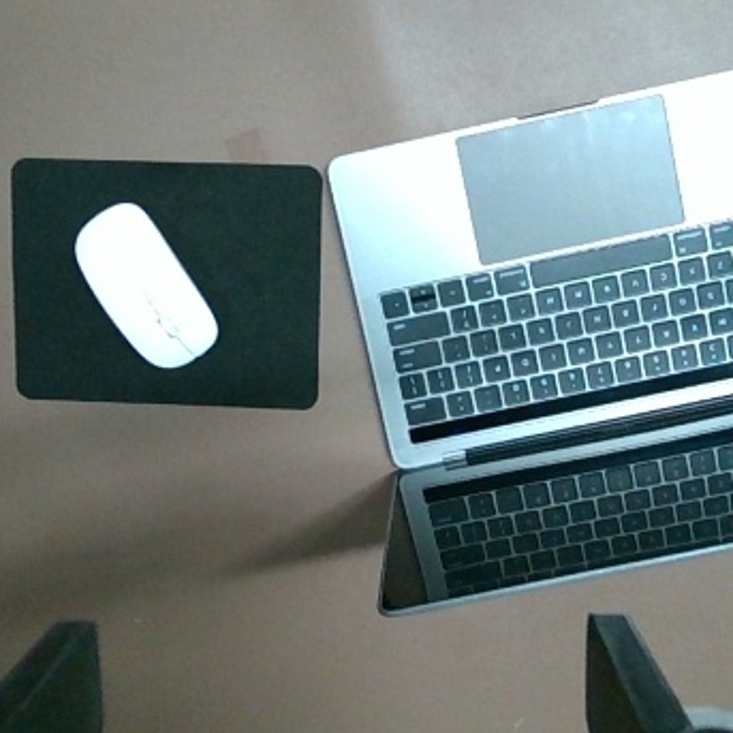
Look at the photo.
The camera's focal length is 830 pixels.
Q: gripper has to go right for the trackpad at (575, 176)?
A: Yes.
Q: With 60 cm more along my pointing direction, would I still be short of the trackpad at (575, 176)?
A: No.
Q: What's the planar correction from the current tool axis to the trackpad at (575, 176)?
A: Right: 12.2 cm and up: 12.4 cm.
